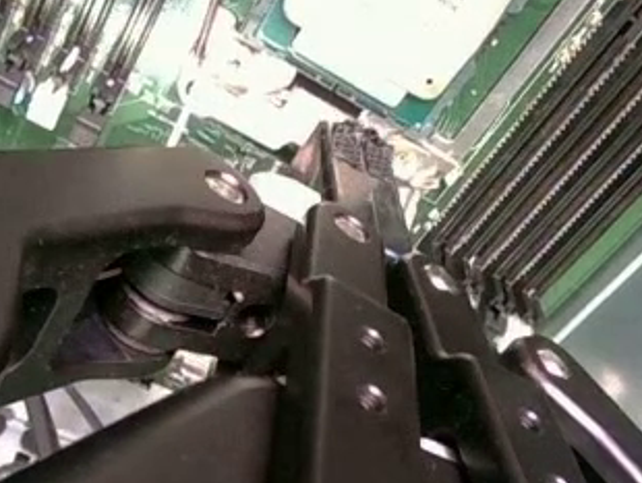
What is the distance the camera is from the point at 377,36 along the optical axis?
188mm

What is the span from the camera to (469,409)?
0.337 feet

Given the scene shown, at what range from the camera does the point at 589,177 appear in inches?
8.37

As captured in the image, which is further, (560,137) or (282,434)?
(560,137)

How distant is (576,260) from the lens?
22.6cm

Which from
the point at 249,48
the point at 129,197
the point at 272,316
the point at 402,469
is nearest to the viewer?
the point at 402,469

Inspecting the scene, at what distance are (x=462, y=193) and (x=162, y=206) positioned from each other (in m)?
0.125

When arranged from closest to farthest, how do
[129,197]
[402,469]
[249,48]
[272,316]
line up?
[402,469] < [129,197] < [272,316] < [249,48]

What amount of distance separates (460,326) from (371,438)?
0.045 metres

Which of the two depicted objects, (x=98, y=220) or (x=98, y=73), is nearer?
(x=98, y=220)

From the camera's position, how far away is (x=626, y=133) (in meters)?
0.206

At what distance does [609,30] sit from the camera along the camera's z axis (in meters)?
0.193

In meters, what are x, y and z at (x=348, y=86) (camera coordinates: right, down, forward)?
(0.006, -0.036, 0.197)

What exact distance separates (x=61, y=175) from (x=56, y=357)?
2.3 centimetres

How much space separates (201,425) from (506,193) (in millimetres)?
151

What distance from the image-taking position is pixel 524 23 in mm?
193

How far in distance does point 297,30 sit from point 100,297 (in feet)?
0.318

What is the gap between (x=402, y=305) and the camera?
12.7cm

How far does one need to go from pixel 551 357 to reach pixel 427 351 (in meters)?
0.026

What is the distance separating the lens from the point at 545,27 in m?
0.194

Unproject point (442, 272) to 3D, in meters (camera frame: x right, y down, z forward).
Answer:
(0.020, 0.005, 0.139)

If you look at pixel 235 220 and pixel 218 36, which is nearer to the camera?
pixel 235 220

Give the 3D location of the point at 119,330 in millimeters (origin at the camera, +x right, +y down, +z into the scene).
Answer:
(-28, 12, 112)
